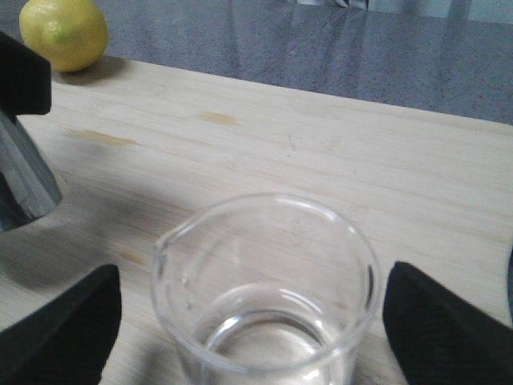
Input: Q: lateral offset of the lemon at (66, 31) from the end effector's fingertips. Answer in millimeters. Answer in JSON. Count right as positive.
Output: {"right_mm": -143}
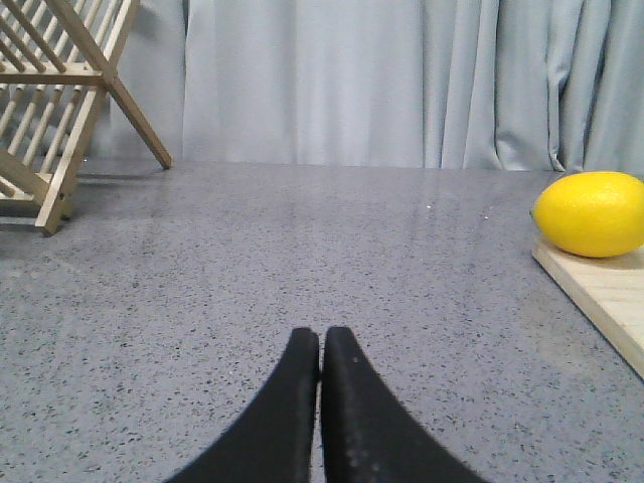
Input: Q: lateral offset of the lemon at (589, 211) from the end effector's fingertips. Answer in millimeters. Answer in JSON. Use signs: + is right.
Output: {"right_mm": 199}
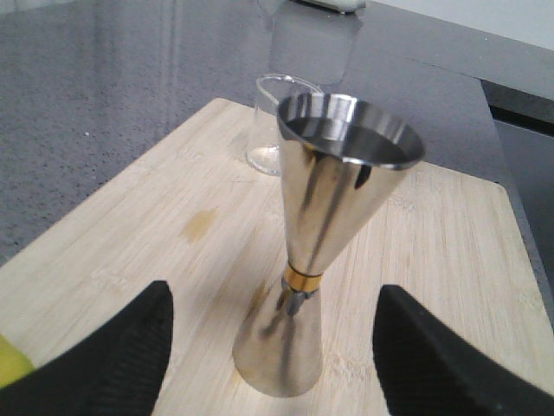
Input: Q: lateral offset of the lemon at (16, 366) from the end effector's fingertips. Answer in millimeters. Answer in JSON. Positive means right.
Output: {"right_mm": -84}
